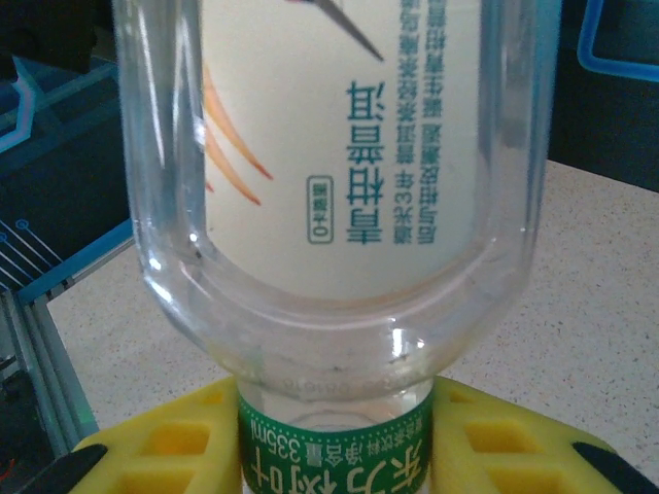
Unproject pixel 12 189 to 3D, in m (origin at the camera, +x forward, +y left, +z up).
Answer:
(0.642, 0.512, 0.099)

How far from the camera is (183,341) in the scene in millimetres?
536

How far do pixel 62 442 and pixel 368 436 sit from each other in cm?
57.7

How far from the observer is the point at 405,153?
0.054 metres

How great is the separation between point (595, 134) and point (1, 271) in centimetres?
95.2

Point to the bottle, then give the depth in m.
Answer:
[330, 310], 0.059 m

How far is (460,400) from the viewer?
7.9 centimetres

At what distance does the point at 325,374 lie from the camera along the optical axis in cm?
6.1

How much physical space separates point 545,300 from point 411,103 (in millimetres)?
475

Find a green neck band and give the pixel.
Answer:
[335, 448]

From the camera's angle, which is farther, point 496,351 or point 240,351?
point 496,351

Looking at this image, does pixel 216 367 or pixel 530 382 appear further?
pixel 216 367

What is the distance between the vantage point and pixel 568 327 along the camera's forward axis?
43.1 centimetres

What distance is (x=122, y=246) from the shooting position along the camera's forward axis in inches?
28.95

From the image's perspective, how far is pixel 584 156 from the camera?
1.872 feet

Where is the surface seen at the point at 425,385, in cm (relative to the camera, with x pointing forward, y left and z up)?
(6.9, -1.6, -2.3)

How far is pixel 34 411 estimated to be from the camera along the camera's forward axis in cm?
50.4

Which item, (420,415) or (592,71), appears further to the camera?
(592,71)

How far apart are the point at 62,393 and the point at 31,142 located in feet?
1.287
